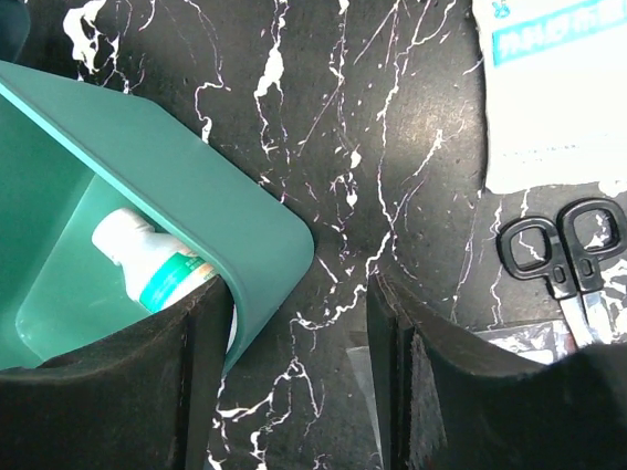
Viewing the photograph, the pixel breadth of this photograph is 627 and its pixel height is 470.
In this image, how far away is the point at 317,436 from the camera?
10.84 inches

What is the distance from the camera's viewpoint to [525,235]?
0.746 ft

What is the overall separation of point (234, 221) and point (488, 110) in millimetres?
132

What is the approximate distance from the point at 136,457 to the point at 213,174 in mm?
161

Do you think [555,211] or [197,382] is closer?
[197,382]

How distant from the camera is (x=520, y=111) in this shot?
0.203 meters

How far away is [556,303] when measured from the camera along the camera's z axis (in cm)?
23.0

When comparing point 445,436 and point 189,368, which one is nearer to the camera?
point 445,436

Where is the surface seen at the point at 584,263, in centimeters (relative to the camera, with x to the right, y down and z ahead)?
(14.0, 1.5, 21.9)

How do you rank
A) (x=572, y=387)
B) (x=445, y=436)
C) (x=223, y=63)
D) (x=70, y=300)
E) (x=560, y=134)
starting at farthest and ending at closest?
1. (x=70, y=300)
2. (x=223, y=63)
3. (x=560, y=134)
4. (x=445, y=436)
5. (x=572, y=387)

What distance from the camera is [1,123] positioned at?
0.646 feet

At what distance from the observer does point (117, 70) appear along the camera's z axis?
0.267 m

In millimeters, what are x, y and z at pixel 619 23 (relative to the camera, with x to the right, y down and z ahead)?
(136, -94, 188)

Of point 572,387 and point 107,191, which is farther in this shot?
point 107,191

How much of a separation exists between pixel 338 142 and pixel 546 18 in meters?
0.115

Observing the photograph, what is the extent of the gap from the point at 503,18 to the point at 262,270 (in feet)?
0.525

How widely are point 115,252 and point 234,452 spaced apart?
0.156 m

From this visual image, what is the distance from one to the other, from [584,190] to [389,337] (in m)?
0.170

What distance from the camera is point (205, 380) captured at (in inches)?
4.31

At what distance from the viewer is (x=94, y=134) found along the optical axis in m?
0.161

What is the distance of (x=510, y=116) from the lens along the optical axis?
0.205 m

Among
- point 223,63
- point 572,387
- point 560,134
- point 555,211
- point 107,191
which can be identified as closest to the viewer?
point 572,387

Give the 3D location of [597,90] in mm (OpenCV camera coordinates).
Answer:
(131, -67, 194)
